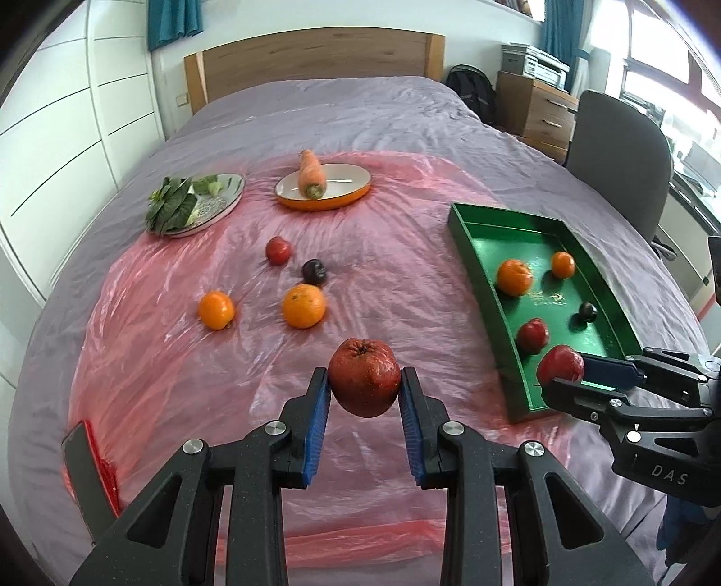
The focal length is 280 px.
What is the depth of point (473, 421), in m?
0.204
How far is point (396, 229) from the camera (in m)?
0.362
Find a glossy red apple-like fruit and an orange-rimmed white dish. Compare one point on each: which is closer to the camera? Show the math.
Glossy red apple-like fruit: at (364, 371), depth ≈ 10.6 cm
Orange-rimmed white dish: at (349, 181), depth ≈ 46.6 cm
Depths: 10.6 < 46.6
Closer: glossy red apple-like fruit
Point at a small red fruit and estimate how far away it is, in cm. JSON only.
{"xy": [562, 361], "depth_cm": 12.9}
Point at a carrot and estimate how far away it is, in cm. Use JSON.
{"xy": [311, 177], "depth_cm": 40.7}
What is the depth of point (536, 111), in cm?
113.9
